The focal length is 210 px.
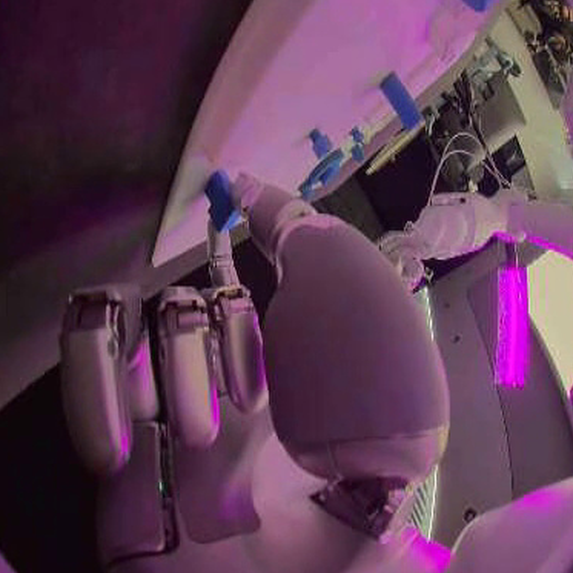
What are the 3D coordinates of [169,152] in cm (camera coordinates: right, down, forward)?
(-5.7, -5.2, 8.3)

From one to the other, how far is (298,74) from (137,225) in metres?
0.114

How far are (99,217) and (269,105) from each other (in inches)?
3.73

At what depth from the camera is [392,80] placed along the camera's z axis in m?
0.109

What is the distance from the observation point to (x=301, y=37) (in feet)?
0.165

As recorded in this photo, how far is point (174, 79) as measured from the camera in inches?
2.11

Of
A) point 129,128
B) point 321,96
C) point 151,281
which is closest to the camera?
point 129,128

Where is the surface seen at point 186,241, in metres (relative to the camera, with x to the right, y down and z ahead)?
(-0.090, -0.032, 0.172)

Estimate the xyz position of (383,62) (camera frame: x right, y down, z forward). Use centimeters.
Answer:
(6.3, -11.0, 9.2)

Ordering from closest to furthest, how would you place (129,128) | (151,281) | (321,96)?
1. (129,128)
2. (321,96)
3. (151,281)

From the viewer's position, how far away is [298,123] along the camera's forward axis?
10.5 cm

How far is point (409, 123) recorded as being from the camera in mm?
116

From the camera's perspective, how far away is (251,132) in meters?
0.083

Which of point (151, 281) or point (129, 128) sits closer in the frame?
point (129, 128)

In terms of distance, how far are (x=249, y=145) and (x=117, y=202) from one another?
72 millimetres

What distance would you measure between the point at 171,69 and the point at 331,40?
0.202 ft

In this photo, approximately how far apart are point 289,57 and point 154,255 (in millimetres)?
151

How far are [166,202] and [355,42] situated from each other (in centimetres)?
12.7

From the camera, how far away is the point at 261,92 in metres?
0.065

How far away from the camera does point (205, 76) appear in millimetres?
62

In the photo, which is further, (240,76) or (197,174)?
(197,174)

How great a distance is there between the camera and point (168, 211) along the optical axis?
0.114m

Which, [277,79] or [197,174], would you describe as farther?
[197,174]
